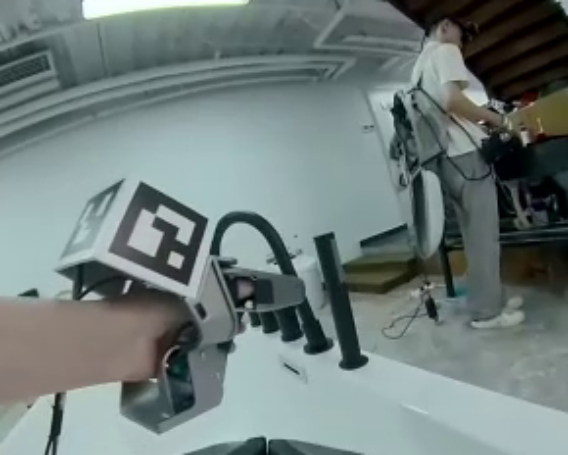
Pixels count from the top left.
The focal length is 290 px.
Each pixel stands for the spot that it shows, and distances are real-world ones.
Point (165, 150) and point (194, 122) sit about 0.52 m from each other.
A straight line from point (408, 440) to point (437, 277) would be 2.88 m long.
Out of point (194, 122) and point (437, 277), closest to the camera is point (437, 277).
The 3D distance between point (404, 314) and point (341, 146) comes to 2.96 m.
